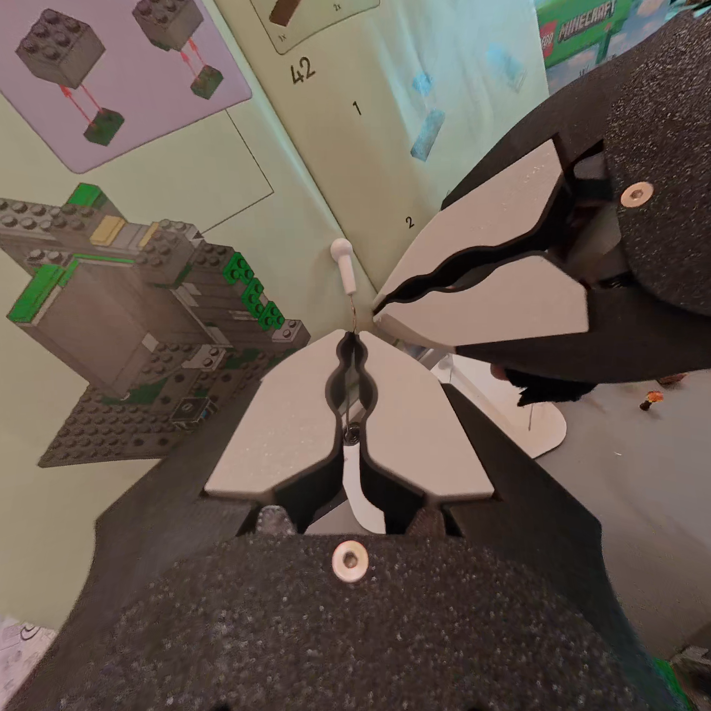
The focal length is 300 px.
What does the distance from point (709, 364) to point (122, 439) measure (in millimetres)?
178

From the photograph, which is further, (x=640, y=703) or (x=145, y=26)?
(x=145, y=26)

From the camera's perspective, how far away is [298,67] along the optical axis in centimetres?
11.6

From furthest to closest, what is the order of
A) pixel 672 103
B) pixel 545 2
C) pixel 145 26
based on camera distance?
1. pixel 545 2
2. pixel 145 26
3. pixel 672 103

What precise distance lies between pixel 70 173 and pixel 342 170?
0.314ft

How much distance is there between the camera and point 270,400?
3.42 inches

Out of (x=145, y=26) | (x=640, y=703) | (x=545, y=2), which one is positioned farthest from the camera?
(x=545, y=2)

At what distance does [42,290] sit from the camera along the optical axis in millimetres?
96

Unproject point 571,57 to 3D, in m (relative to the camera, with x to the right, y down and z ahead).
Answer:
(0.188, -0.260, 0.260)

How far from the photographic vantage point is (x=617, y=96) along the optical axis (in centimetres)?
8.2

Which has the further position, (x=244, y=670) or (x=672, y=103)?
(x=672, y=103)

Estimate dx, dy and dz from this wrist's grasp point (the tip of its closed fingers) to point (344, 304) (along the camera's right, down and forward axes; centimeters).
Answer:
(-0.4, -1.6, 0.3)

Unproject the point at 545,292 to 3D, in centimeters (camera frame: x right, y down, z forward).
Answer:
(5.8, -1.9, 9.1)

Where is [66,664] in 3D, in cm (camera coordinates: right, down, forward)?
(-4.0, 4.3, 4.1)

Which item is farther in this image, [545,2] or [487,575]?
[545,2]

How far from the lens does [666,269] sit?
0.069 metres

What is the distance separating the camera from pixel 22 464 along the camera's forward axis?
104 millimetres

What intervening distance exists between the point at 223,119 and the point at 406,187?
0.080 metres

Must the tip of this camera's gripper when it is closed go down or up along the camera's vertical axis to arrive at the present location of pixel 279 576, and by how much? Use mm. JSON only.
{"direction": "down", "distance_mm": 44}

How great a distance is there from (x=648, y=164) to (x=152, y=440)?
0.590 feet

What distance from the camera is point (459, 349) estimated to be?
0.111m

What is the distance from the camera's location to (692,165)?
0.068 m

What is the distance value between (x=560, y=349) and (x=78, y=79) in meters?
0.164

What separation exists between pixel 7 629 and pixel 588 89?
519 millimetres

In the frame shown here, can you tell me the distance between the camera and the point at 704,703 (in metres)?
0.174

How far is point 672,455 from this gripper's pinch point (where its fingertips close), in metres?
0.311

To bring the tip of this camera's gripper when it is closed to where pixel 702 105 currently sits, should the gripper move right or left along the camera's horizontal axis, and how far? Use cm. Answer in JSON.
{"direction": "right", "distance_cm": 8.0}
